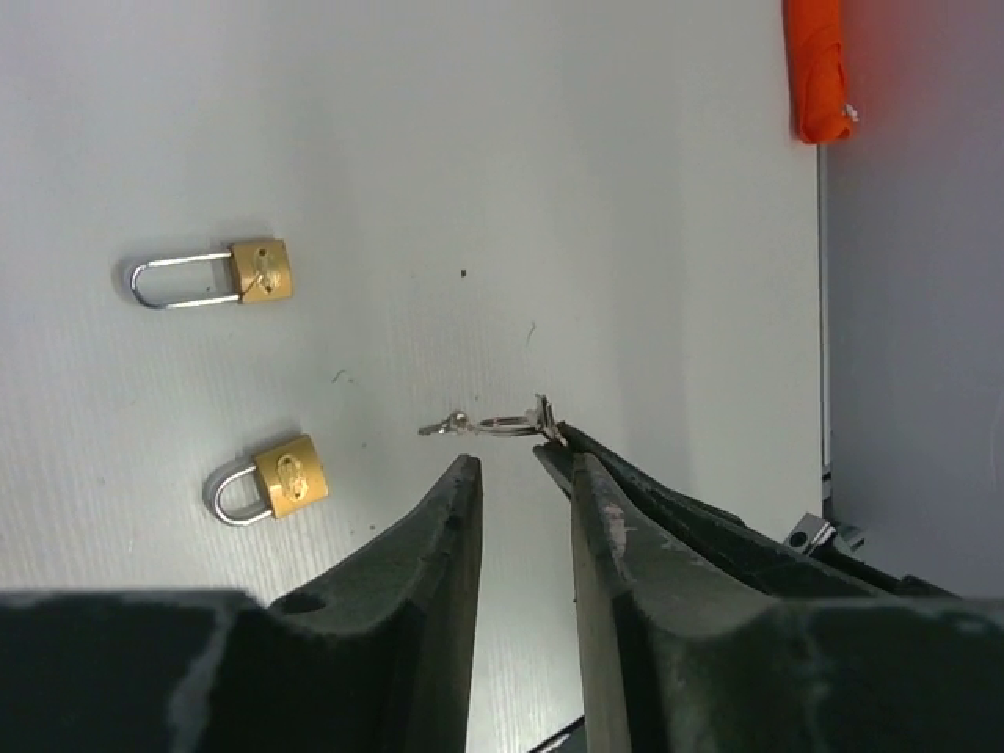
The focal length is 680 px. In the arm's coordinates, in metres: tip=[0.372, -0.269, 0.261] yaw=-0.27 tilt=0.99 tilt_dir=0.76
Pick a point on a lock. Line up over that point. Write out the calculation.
Lock: pixel (286, 469)
Where the gripper would land: (232, 385)
Gap right in the picture ≈ 0.023 m
Gap up in the picture ≈ -0.046 m
Picture right, in the arm's axes = (cos(yaw), sin(yaw)) = (cos(-0.27), sin(-0.27)) = (0.964, -0.267)
Picture up, in the arm's axes = (-sin(yaw), cos(yaw)) = (0.267, 0.964)
Move = gap right × picture right + gap up × picture up = 0.023 × (0.964, -0.267) + (-0.046) × (0.267, 0.964) = (0.010, -0.050) m
New position = tip + move = (0.372, -0.269) + (0.010, -0.050) = (0.382, -0.319) m
Distance to move = √(0.010² + (-0.050)²) = 0.051 m
Lined up to begin with (within 0.02 m)? 0.051 ≥ 0.02, so no
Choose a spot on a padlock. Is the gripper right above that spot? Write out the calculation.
Padlock: pixel (262, 275)
Where the gripper would land: (232, 385)
Gap right in the picture ≈ 0.014 m
Gap up in the picture ≈ 0.056 m
Picture right, in the arm's axes = (cos(yaw), sin(yaw)) = (cos(-0.27), sin(-0.27)) = (0.964, -0.267)
Picture up, in the arm's axes = (-sin(yaw), cos(yaw)) = (0.267, 0.964)
Move = gap right × picture right + gap up × picture up = 0.014 × (0.964, -0.267) + 0.056 × (0.267, 0.964) = (0.028, 0.050) m
New position = tip + move = (0.372, -0.269) + (0.028, 0.050) = (0.400, -0.219) m
Distance to move = √(0.028² + 0.050²) = 0.057 m
Lined up (within 0.02 m)? 0.057 ≥ 0.02, so no
